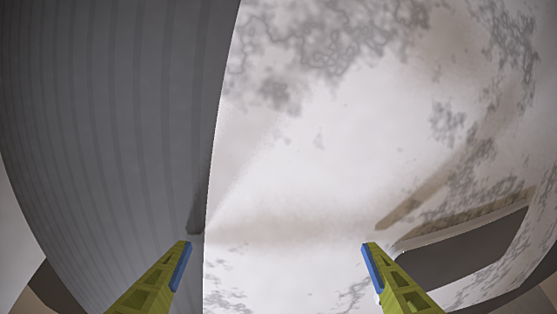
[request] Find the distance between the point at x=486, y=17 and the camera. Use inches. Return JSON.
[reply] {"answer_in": 2.5}
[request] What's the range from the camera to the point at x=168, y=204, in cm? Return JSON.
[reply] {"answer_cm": 10.4}
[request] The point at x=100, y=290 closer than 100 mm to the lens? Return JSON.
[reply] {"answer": false}
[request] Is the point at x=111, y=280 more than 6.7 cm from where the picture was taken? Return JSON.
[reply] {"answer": true}
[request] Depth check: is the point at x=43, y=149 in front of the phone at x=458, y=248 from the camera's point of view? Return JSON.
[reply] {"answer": true}
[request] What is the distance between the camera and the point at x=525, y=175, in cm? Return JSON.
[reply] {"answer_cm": 10.3}
